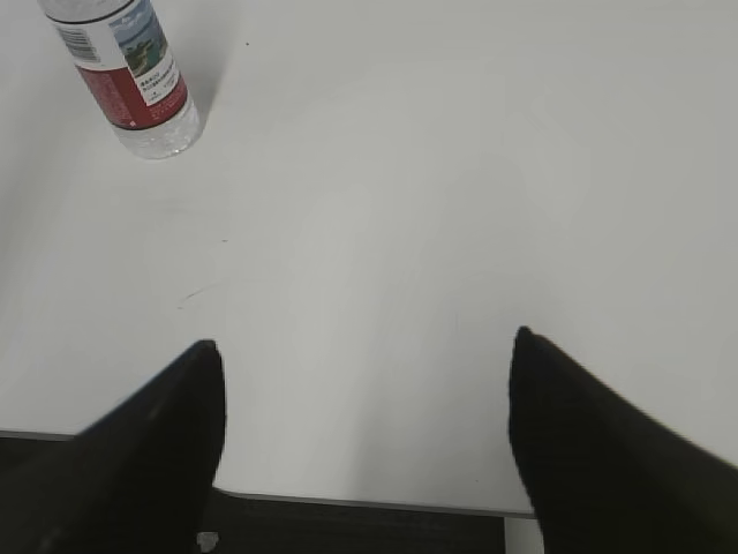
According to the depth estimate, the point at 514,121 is 17.9 inches from the camera.
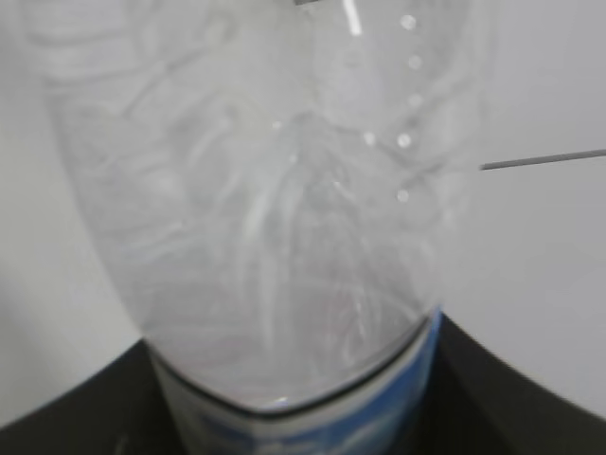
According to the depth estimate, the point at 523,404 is 2.6 inches from the camera.
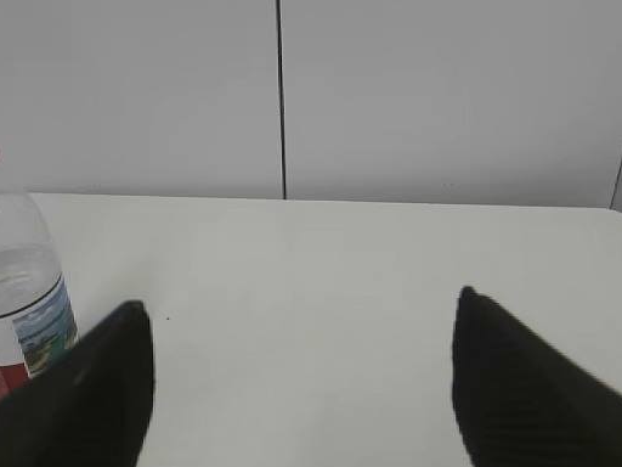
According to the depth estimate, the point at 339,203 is 27.4 inches from the camera.
